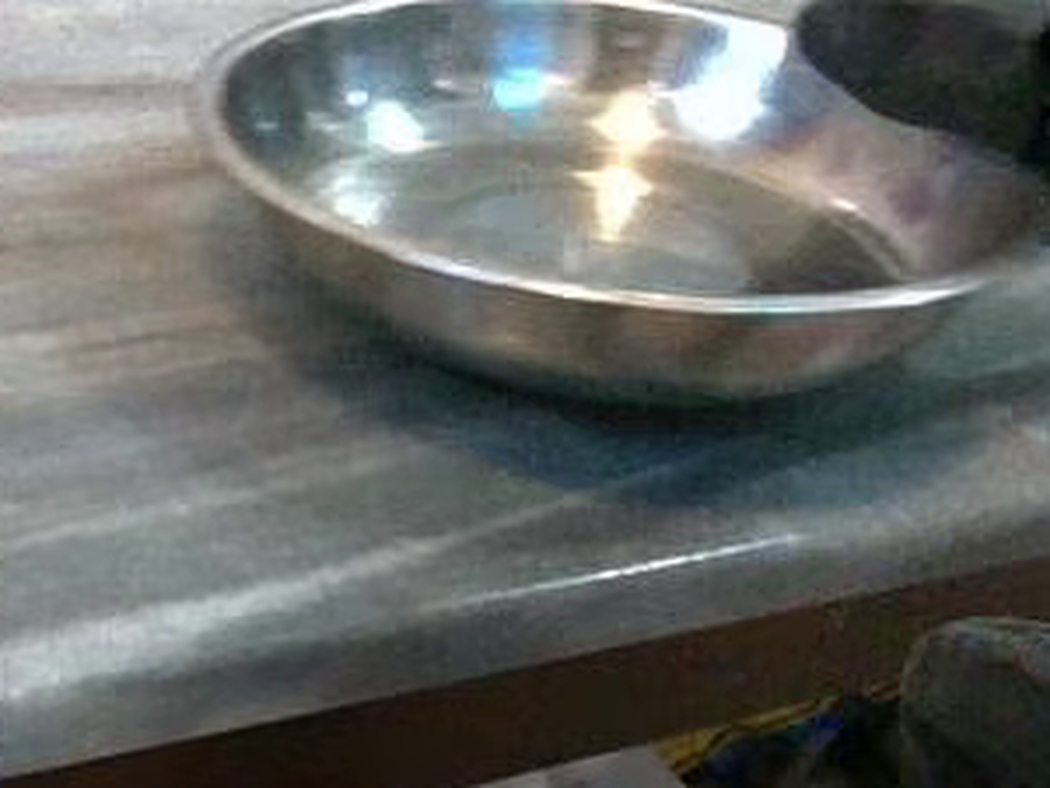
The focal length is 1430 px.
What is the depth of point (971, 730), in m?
0.092
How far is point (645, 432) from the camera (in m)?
0.241
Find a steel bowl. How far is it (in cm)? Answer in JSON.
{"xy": [593, 194], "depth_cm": 30.0}
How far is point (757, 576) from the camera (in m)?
0.227
